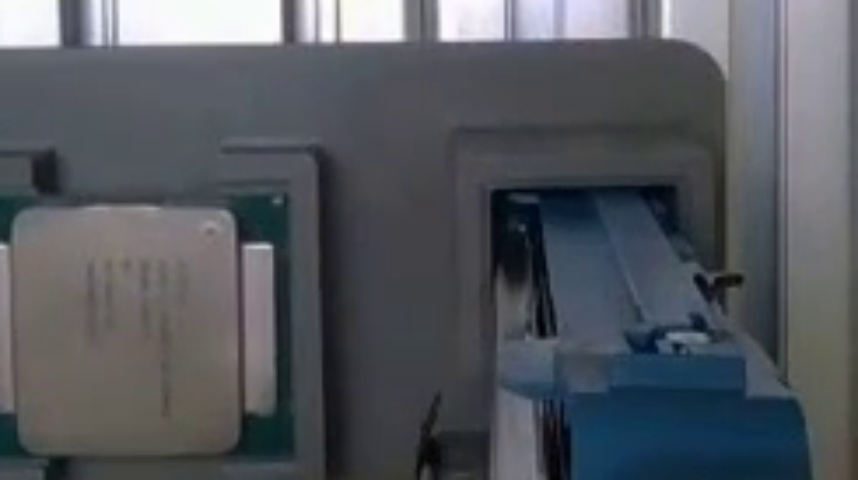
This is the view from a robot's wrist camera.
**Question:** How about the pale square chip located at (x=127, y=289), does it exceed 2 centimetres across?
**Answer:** yes

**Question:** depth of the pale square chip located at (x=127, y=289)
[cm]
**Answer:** 22.6

